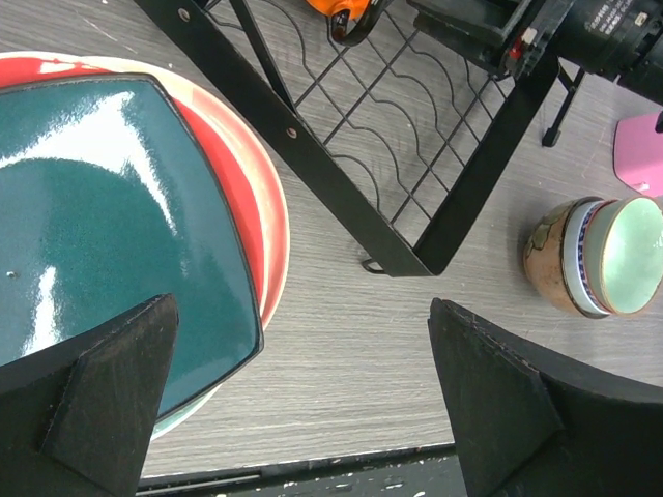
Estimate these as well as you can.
### Compute the lateral displacement of the dish rack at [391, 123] from the center of the fingertips. Measure in cm. Roughly is fine. Number only. Count left as positive.
-8

### how far to the dark teal plate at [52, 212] from the fingertips
Measure in cm. Roughly is fine. Number only.
15

### Tool tip moves 13 centimeters along its heading. Still short of the dish rack afterwards? Return a boolean.
True

